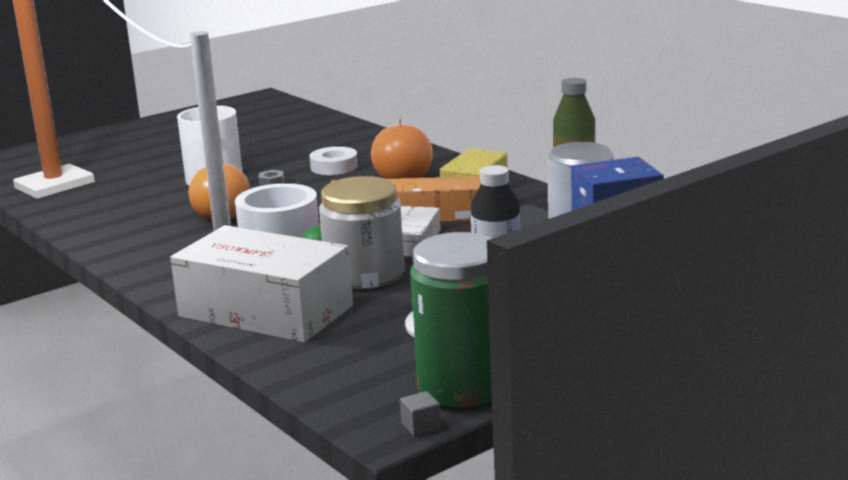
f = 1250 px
### Please compute the straight-line distance between the cube seen at <420, 413> and the box seen at <263, 282>. Report lengths in m.
0.26

### the cube seen at <420, 413> vs the jar seen at <365, 228>, which is further away
jar

### Estimate how far from the lens the box seen at <263, 282> is. Report lengths in m.
1.24

### Does point <344, 266> appear deeper in the image than point <586, 140>? Return a boolean.
False

### point <12, 243> or point <409, 298> nearer to camera
point <409, 298>

### depth of point <241, 322>
Report lengths in m.
1.27

### point <363, 269> further than 2 m from cam
Return a boolean.
False

### I want to know how far point <338, 248> is from the camera. Report lengths in m.
1.28

